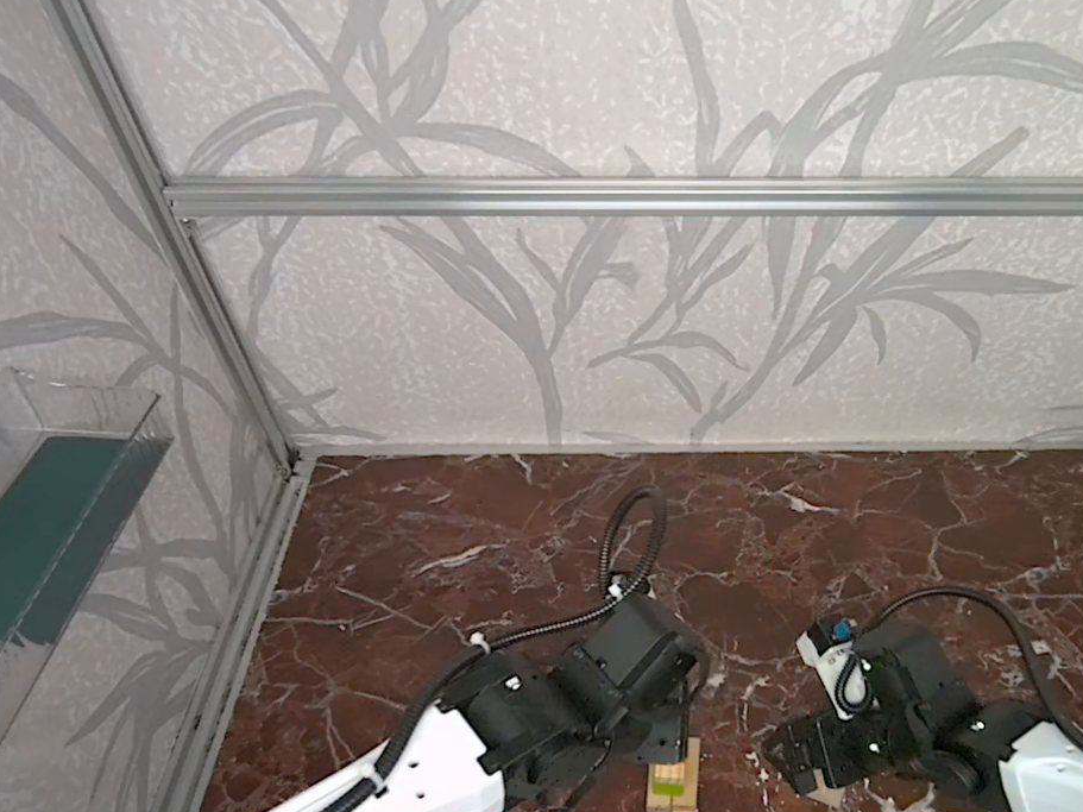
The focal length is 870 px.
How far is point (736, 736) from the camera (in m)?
0.962
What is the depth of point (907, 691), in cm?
69.7
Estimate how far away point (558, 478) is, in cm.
122.2
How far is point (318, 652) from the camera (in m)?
1.034
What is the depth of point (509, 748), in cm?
49.3
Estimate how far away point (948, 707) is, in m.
0.690
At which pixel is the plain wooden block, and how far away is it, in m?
(660, 806), 0.884 m
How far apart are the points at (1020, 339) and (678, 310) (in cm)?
45.5
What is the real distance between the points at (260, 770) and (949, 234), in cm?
98.6
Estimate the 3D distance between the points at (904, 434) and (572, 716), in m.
0.895
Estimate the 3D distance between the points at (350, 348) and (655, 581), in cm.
50.4
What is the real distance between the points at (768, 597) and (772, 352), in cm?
32.9
